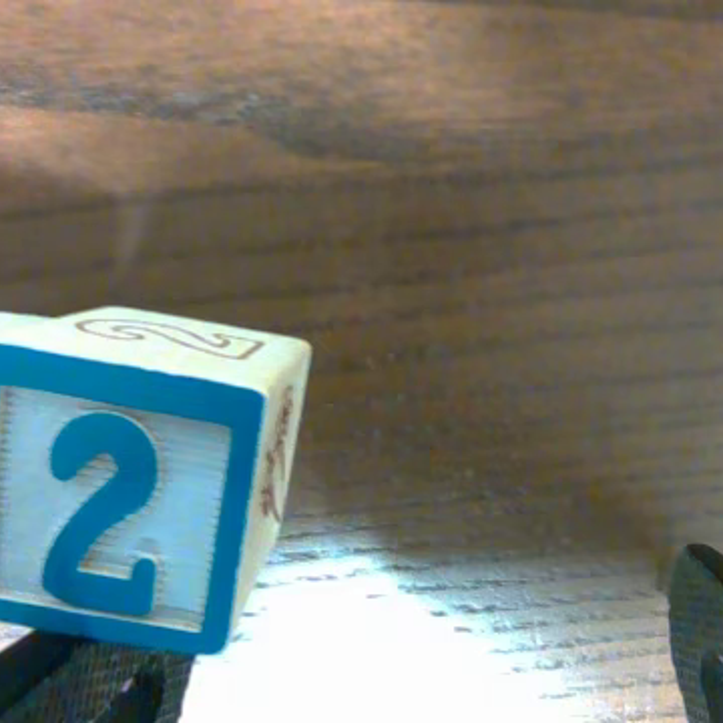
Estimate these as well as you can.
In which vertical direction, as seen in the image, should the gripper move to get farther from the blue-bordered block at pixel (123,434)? down
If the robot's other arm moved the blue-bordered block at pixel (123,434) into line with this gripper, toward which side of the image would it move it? right
